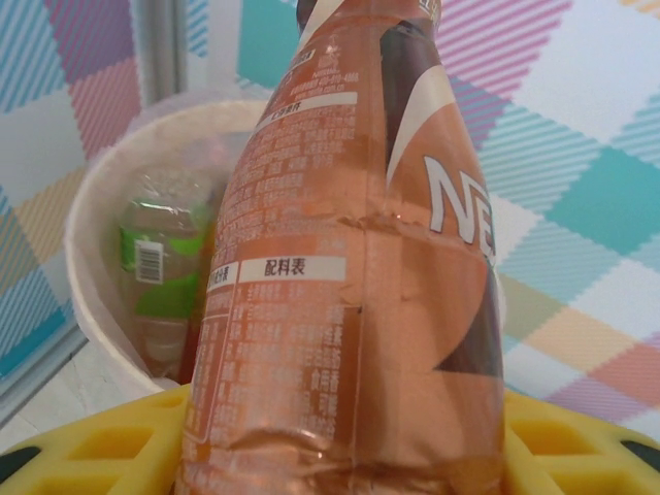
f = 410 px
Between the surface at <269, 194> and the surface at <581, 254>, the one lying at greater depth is the surface at <581, 254>.
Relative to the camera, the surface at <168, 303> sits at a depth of 29 centimetres.
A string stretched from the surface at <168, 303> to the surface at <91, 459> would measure 24 centimetres.
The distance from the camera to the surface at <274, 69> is 41 centimetres.
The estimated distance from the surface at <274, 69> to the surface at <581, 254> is 36 centimetres.
